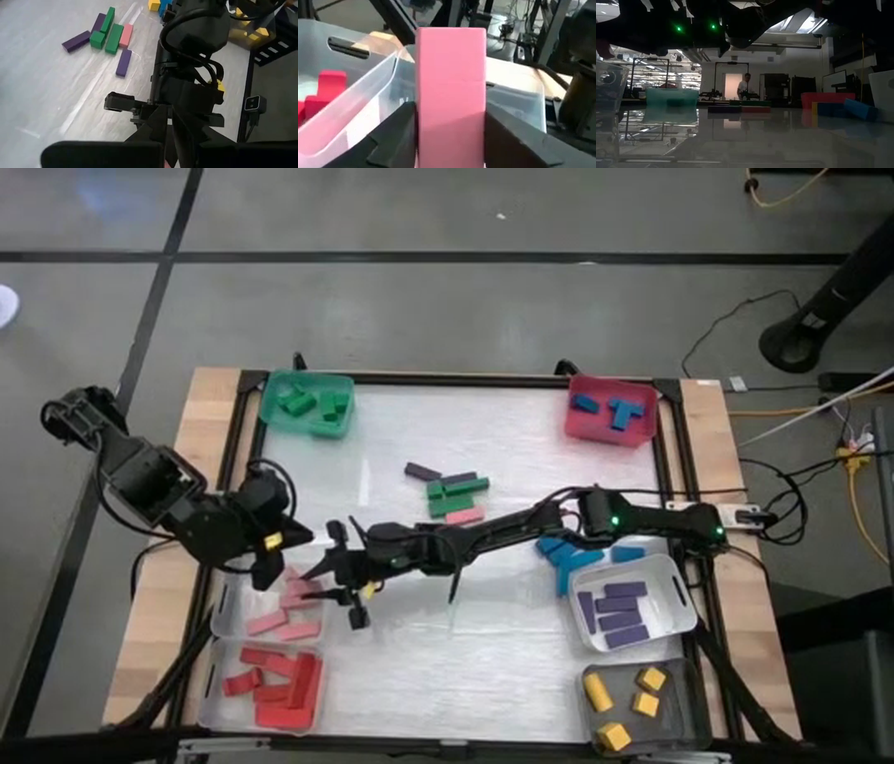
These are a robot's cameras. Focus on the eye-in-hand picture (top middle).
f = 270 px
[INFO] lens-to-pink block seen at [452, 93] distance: 0.093 metres
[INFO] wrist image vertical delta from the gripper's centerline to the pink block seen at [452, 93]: Up: 0.015 metres
